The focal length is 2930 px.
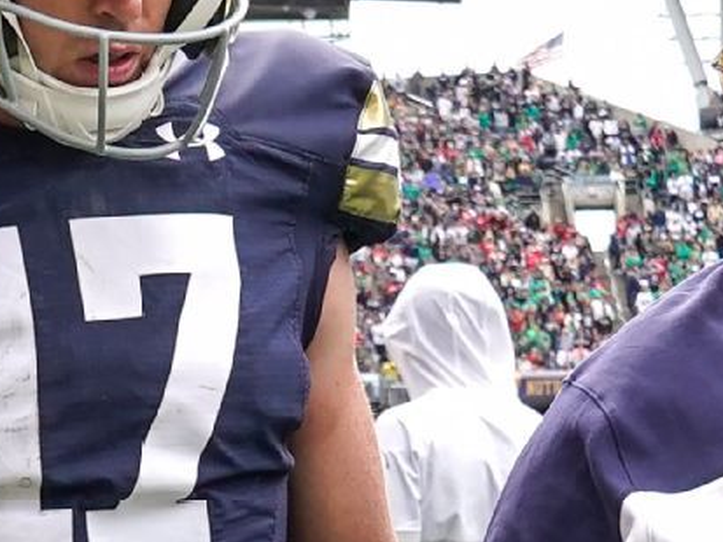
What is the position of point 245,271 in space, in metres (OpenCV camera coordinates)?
(-0.11, 0.00, 2.77)

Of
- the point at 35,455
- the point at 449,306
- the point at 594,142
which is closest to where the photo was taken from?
the point at 35,455

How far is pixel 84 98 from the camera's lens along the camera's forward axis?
2.63 meters

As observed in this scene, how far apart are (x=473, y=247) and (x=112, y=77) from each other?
35101 millimetres

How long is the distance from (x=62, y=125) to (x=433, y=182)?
120 feet

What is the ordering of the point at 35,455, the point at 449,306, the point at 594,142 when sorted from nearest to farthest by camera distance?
the point at 35,455 < the point at 449,306 < the point at 594,142

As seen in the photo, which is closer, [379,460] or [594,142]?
[379,460]

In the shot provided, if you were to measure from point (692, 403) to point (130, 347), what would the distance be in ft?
1.88

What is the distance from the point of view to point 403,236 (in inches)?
1486

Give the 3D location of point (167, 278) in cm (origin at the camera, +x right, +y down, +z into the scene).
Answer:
(-18, 1, 272)

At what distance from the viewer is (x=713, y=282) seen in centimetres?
306

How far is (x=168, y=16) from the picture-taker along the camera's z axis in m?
2.72

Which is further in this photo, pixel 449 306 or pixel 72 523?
pixel 449 306

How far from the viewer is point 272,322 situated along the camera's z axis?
2769 millimetres

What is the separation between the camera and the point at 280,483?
280cm

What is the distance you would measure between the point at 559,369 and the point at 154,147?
32.3 meters

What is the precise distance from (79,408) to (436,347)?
177 inches

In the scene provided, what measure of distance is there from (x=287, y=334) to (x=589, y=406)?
0.31 m

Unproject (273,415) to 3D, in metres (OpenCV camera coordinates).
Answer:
(-0.08, 0.14, 2.76)

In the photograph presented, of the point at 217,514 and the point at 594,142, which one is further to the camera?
the point at 594,142

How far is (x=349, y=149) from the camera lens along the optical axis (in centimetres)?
290

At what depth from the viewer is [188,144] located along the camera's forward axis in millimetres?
2731

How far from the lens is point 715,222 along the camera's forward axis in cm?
3819
